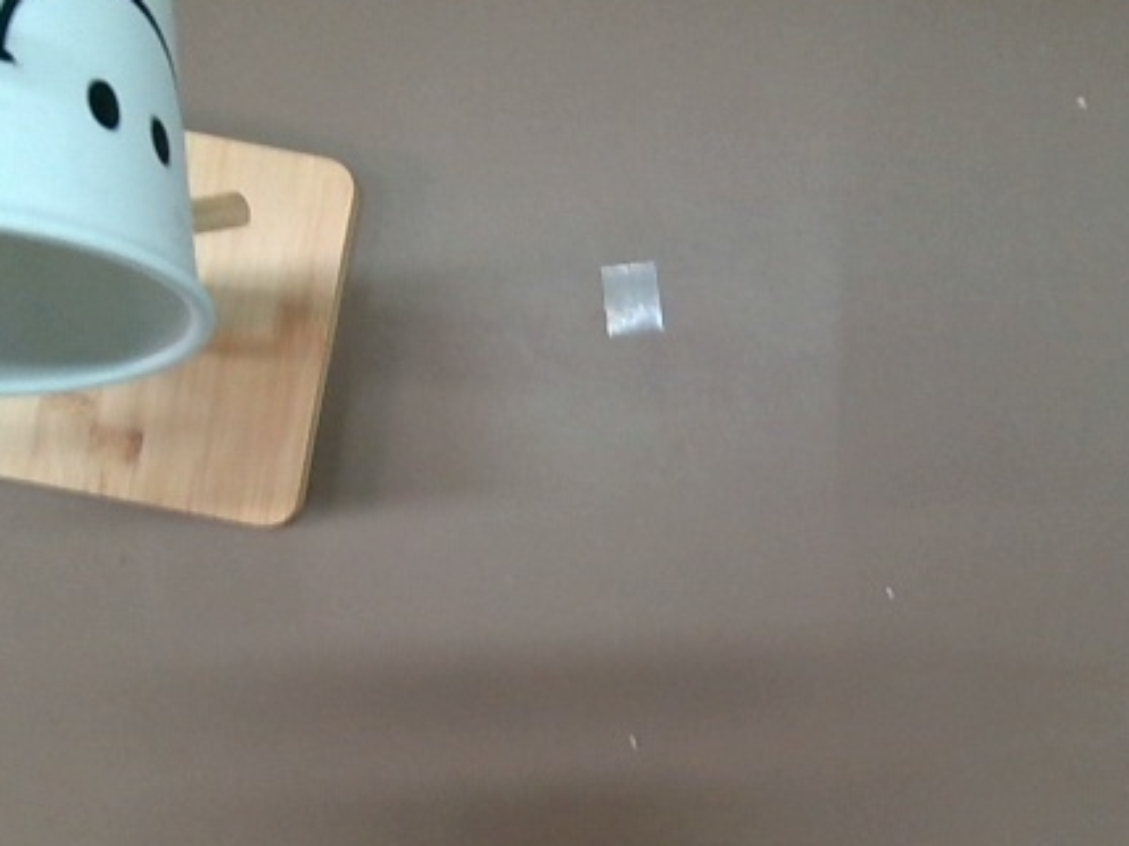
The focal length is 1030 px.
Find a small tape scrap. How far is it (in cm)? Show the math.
Position in the image: (629, 285)
Edges: (629, 265), (636, 333)
Size in pixels = sqrt((636 - 629)^2 + (333 - 265)^2) = 68 px
True size: about 3.0 cm
Distance = focal length * true size / size in pixels = 1030 * 3.0 / 68 = 45.4 cm
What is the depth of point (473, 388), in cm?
45.0
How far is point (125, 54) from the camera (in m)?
0.186
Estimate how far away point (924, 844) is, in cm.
45.9
